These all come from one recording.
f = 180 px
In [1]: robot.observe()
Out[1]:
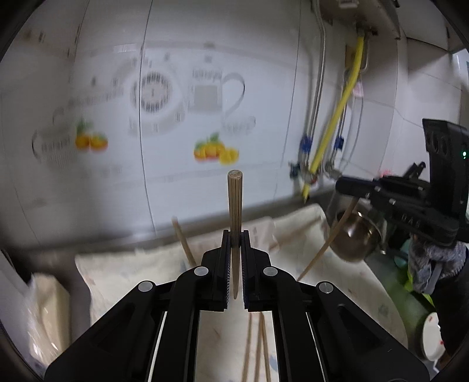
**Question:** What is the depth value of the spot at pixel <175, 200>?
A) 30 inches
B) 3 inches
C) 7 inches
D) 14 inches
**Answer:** D) 14 inches

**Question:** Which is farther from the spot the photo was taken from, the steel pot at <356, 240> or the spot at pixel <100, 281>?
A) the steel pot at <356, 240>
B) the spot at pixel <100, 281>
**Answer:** A) the steel pot at <356, 240>

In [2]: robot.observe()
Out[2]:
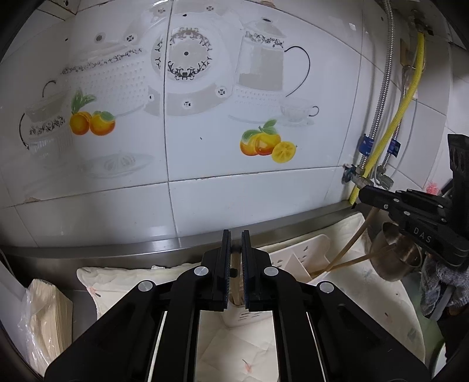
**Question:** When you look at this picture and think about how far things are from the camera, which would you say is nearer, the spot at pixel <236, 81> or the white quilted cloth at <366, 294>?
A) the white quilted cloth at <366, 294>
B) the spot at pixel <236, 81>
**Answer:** B) the spot at pixel <236, 81>

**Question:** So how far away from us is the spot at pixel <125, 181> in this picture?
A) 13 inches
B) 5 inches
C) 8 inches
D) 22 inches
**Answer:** C) 8 inches

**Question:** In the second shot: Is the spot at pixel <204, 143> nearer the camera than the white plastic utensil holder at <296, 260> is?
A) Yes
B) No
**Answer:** A) Yes

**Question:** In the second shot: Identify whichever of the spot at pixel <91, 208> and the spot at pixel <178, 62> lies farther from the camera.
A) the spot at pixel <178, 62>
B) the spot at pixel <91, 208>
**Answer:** B) the spot at pixel <91, 208>

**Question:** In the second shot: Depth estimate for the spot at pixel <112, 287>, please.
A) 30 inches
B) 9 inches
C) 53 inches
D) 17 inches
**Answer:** B) 9 inches

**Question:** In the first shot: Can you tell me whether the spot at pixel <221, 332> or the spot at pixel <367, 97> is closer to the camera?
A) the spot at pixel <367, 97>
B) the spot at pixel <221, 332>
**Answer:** B) the spot at pixel <221, 332>

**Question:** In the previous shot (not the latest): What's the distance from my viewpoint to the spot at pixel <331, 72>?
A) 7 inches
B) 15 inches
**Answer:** B) 15 inches

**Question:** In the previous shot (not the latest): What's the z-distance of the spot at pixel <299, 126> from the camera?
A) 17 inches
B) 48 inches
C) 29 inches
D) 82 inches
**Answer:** A) 17 inches

